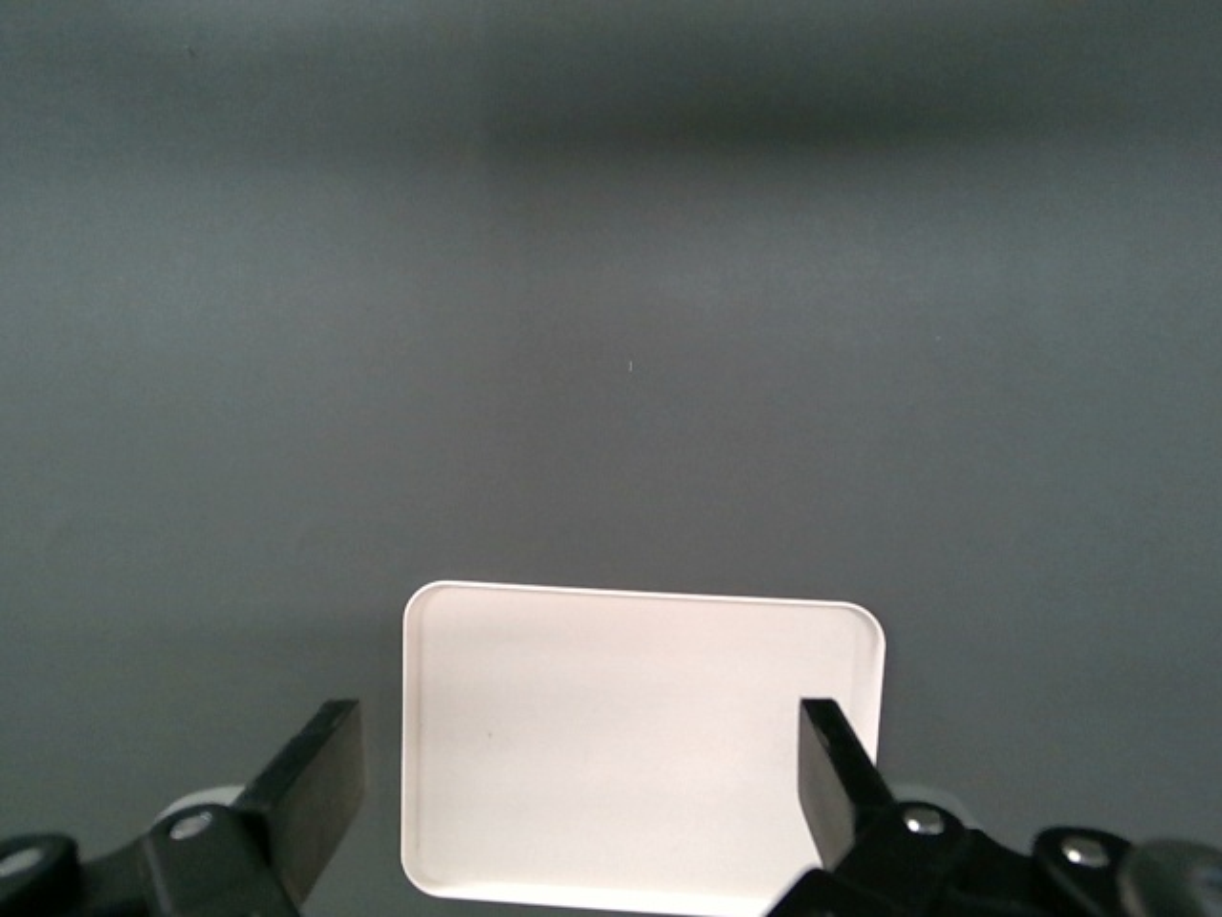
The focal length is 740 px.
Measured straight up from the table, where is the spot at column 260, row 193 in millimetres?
0 mm.
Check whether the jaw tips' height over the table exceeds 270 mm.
Yes.
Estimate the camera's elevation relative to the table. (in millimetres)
570 mm.
